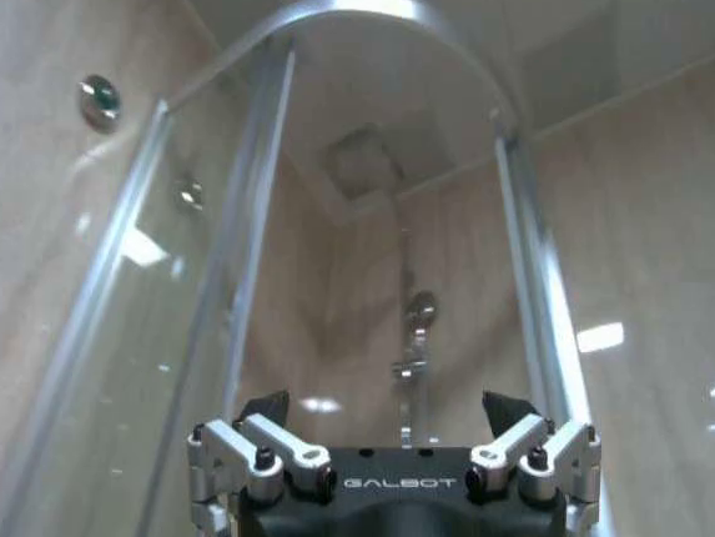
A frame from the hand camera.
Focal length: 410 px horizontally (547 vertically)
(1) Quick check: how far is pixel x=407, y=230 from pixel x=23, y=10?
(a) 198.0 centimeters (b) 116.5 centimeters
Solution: b
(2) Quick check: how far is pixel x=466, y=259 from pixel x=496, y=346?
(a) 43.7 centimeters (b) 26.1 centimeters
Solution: b
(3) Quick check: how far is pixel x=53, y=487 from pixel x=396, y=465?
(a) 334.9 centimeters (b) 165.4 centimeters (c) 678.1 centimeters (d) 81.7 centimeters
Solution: d
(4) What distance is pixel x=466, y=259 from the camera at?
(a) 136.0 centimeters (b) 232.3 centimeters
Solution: a
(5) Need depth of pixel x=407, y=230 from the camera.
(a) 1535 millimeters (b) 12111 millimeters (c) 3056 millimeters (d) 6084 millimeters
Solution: a
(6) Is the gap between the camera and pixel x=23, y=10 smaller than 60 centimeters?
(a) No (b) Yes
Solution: a
